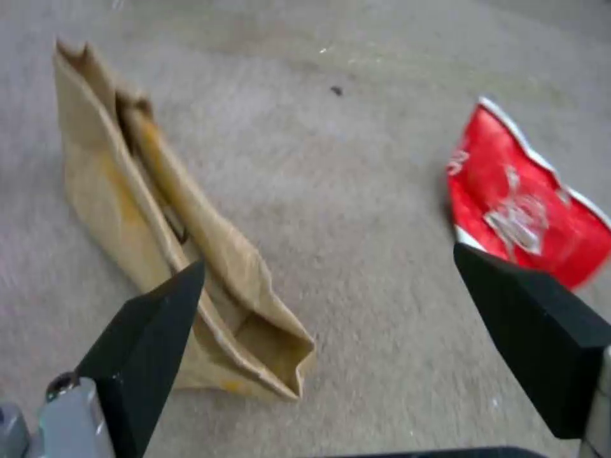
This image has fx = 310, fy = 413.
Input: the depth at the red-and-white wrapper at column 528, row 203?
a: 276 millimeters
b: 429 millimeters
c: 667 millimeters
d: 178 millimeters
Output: a
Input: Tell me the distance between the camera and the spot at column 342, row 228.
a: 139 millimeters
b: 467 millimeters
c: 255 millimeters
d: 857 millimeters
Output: c
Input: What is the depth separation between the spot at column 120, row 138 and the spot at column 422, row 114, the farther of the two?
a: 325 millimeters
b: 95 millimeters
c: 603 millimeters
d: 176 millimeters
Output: d
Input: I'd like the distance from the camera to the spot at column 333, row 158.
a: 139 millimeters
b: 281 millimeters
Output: b
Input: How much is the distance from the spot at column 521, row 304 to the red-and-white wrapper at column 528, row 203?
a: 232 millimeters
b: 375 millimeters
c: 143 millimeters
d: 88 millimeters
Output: a
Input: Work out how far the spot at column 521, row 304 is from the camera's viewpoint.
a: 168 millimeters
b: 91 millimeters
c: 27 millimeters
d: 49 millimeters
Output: b
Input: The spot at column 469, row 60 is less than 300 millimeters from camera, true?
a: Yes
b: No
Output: b
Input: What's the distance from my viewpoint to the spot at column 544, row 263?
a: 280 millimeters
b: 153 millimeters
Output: a
